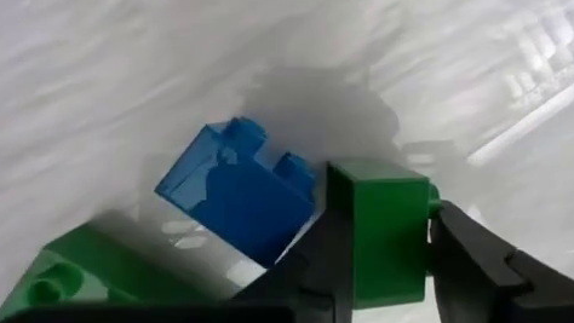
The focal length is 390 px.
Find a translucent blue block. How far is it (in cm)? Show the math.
Pixel: (241, 190)
Edges: (190, 145), (298, 229)
Apparent size = √((298 − 190)² + (229 − 145)²) = 137 px
Real size ≈ 3.3 cm
Depth = focal length × real size ÷ apparent size = 390 × 3.3 ÷ 137 = 9.4 cm
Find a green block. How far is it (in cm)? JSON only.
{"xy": [85, 269], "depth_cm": 9.9}
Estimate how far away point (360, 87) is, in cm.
12.1
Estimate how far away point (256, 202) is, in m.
0.10
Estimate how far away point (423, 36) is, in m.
0.12
